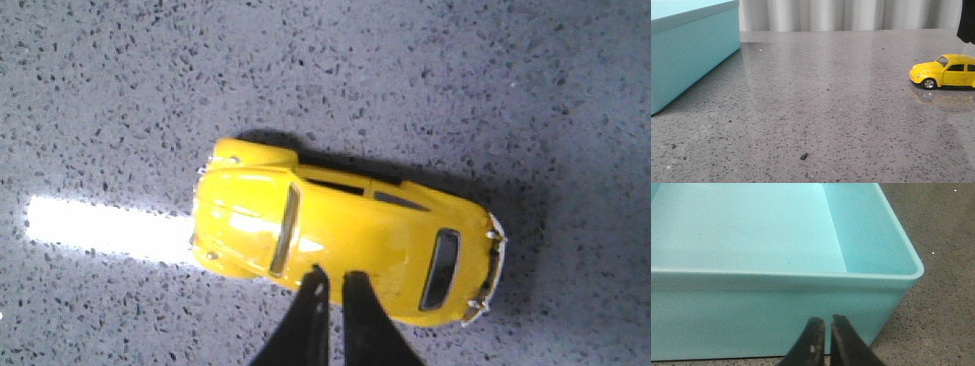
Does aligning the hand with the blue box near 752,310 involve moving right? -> No
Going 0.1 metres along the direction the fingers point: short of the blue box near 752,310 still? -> No
